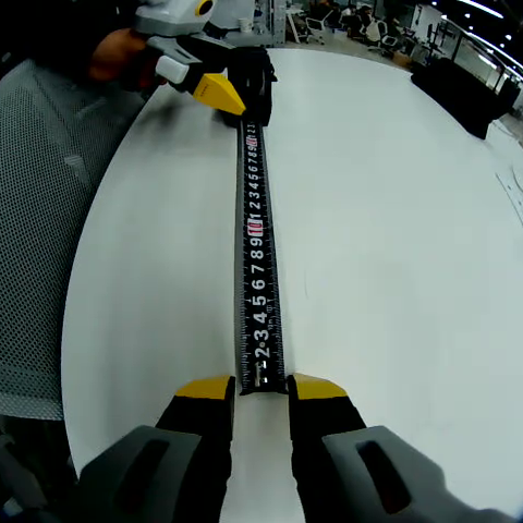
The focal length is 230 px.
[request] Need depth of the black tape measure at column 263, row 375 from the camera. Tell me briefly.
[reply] Approximately 0.114 m.
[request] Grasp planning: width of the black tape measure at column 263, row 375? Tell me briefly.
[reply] The black tape measure at column 263, row 375: about 0.024 m.
